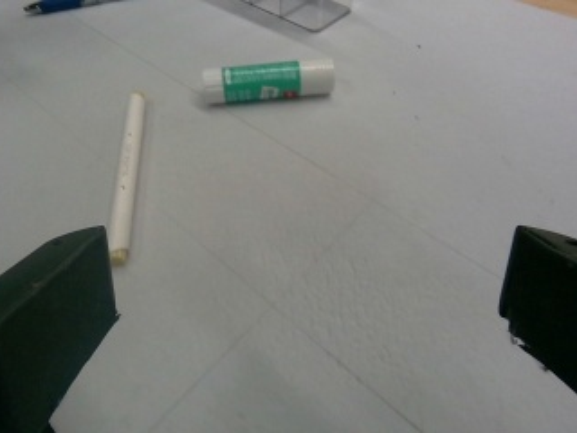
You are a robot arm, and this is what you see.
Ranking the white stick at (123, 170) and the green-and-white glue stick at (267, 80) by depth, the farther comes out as the green-and-white glue stick.
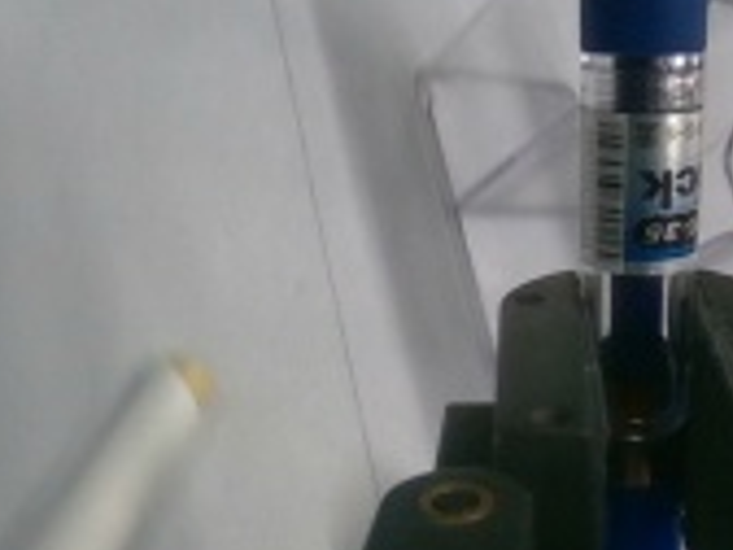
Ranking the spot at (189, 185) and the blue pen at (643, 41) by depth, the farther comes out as the spot at (189, 185).
